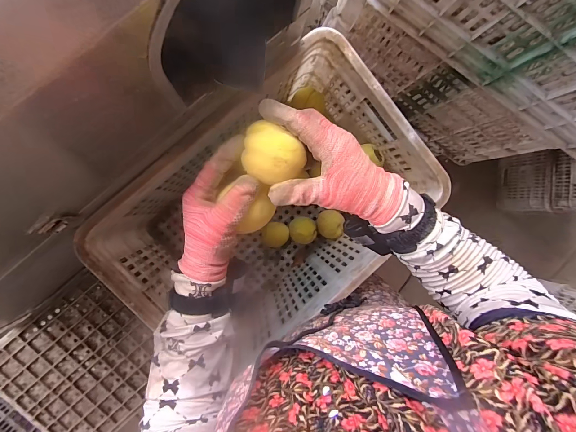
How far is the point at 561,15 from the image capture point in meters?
0.37

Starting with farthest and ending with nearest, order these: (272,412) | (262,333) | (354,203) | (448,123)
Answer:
1. (448,123)
2. (262,333)
3. (354,203)
4. (272,412)

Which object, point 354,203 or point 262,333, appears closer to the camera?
point 354,203

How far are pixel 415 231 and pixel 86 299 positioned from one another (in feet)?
2.50

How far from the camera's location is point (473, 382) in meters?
0.20

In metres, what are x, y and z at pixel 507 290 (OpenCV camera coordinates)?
(0.227, 0.077, 0.302)

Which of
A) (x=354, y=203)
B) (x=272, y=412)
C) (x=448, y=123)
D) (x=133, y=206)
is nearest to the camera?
(x=272, y=412)

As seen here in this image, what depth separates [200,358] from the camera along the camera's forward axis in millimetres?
323

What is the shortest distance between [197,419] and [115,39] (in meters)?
0.36

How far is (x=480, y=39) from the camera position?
0.44 m

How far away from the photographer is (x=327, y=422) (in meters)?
0.23

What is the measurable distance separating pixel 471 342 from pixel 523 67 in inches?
17.85

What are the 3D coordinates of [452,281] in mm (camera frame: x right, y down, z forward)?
(187, 74, 333)

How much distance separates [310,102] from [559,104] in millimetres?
434

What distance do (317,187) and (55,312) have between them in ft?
2.51

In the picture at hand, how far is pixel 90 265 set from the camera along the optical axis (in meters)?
0.43

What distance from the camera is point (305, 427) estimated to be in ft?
0.73

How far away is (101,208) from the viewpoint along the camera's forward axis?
0.43 metres

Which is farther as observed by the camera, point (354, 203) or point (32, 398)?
point (32, 398)

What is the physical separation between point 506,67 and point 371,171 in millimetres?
360

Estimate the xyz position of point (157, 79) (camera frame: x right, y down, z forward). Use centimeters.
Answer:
(-11.7, -12.2, 26.2)

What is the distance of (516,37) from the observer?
0.41 metres

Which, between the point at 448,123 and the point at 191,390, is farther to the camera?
the point at 448,123
